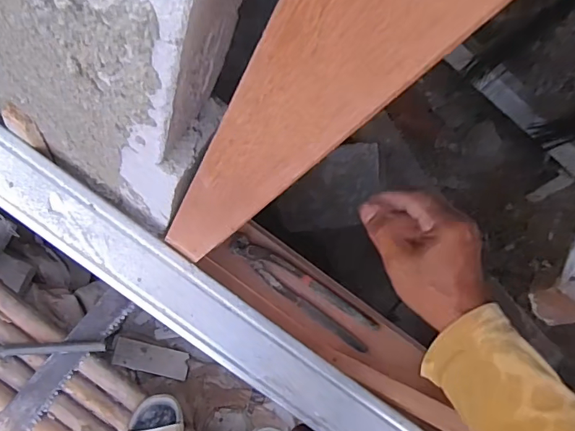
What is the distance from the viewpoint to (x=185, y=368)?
3.786 feet

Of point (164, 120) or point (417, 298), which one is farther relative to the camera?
point (417, 298)

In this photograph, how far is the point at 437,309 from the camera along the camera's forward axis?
0.39 metres

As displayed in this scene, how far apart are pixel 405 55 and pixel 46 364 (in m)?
0.89

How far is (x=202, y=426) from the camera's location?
1.06 m

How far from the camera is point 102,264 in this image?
47.1 cm

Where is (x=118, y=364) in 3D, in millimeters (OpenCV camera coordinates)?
(-434, 383, 1098)

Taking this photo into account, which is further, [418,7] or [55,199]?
[55,199]

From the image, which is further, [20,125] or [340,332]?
[340,332]

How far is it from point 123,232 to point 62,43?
261 mm

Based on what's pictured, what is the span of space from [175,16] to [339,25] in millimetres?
83

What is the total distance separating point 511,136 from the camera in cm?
144.6

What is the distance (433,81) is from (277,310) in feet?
3.33

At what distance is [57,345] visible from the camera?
0.82m

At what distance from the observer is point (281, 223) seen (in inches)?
46.43

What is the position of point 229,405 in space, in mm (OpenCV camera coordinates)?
(-144, 471, 1088)

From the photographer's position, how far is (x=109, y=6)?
20.2 centimetres

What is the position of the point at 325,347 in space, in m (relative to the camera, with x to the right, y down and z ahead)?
(0.045, 0.174, 0.606)

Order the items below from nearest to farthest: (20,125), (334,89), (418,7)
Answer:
1. (418,7)
2. (334,89)
3. (20,125)

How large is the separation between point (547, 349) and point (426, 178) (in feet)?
1.85

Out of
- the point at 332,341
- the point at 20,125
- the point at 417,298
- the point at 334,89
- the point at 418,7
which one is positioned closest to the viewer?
the point at 418,7

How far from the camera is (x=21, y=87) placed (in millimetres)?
365

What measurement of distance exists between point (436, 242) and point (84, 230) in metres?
0.34
